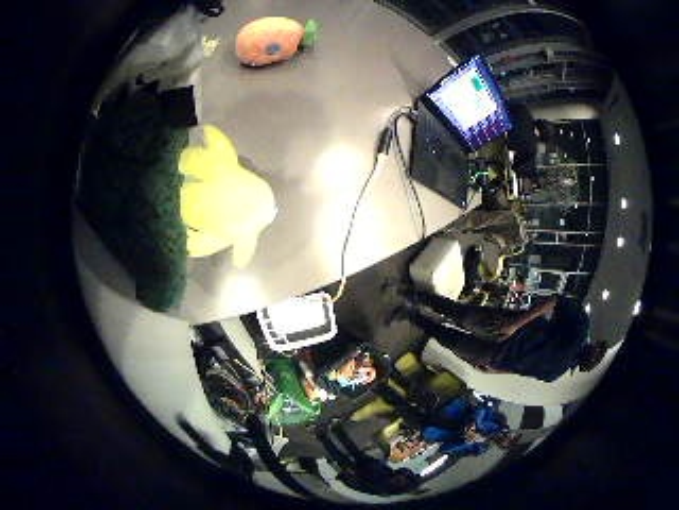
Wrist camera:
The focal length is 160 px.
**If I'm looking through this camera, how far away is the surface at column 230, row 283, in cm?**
The camera is 17.3cm from the surface at column 230, row 283.

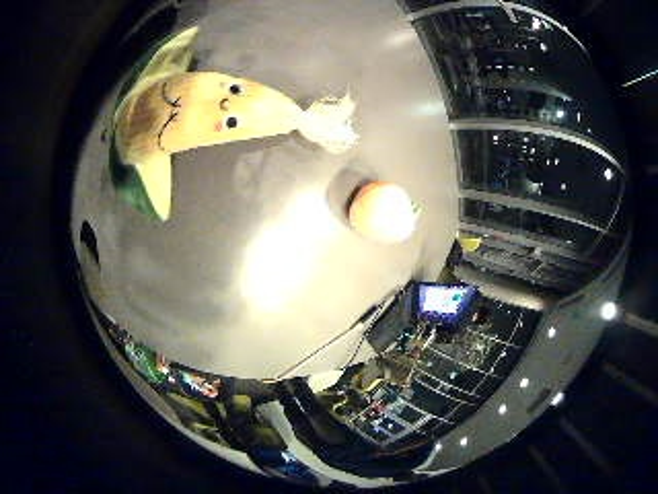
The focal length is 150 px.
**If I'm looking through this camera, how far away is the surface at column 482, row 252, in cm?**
The camera is 303.0cm from the surface at column 482, row 252.

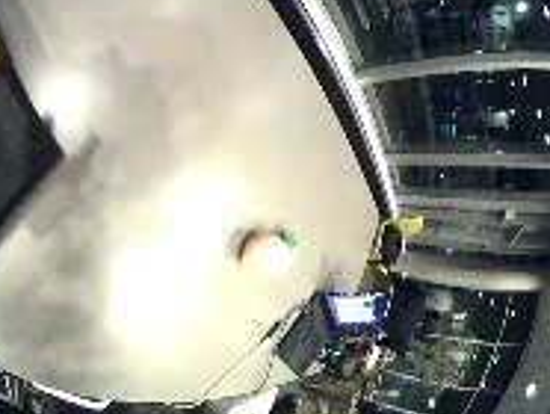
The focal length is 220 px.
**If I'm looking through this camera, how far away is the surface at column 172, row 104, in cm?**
The camera is 31.0cm from the surface at column 172, row 104.

